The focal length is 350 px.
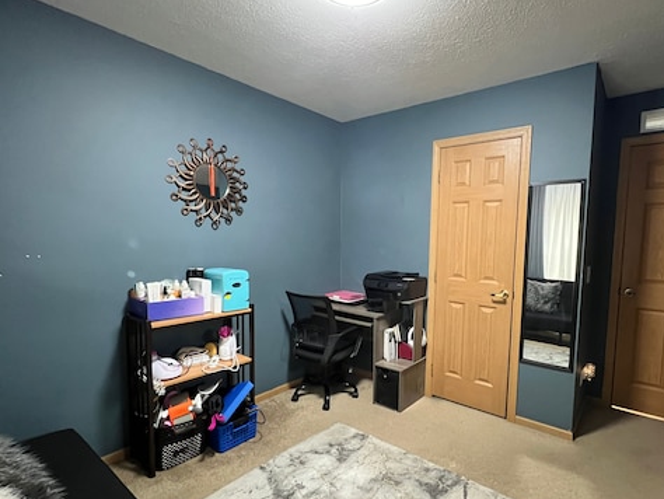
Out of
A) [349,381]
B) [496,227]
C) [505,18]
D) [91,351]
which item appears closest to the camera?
[505,18]

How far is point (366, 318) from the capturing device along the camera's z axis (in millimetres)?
2828

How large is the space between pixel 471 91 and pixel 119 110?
7.83 feet

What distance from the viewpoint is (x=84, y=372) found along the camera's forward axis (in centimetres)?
211

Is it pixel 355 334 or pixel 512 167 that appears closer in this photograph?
pixel 512 167

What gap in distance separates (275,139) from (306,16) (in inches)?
47.1

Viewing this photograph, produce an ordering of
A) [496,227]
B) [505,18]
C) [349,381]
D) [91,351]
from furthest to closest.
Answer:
[349,381]
[496,227]
[91,351]
[505,18]

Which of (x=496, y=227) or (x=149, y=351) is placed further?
(x=496, y=227)

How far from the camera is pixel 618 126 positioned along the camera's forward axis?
2.58 meters

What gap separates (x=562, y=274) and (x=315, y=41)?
7.14ft

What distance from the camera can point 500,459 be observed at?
2.01 metres

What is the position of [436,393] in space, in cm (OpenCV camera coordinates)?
(91, 124, 287)

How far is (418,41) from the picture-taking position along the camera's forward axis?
2044mm

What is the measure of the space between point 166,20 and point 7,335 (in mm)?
1802

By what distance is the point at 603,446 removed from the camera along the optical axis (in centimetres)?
208

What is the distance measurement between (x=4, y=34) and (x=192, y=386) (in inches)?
82.9

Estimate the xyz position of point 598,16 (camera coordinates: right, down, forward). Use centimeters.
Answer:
(135, -117, 167)

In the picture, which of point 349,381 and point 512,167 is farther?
point 349,381

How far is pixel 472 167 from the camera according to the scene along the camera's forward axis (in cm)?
267

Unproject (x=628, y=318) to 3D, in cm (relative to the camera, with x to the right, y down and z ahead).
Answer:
(240, 56, 254)

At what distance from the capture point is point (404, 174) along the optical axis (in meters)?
3.11

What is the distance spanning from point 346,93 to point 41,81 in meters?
1.85

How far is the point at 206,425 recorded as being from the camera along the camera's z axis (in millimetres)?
2244
